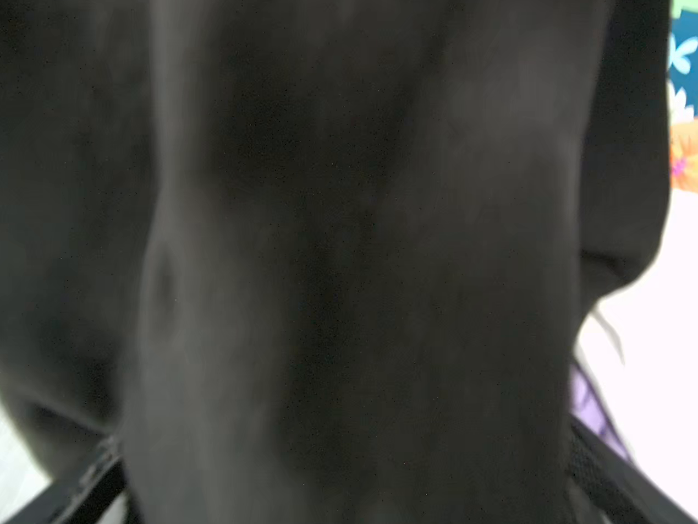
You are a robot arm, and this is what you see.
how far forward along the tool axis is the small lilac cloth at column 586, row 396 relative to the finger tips ~0.061 m
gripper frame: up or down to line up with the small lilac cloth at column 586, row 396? Down
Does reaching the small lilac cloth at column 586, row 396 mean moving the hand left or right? Right
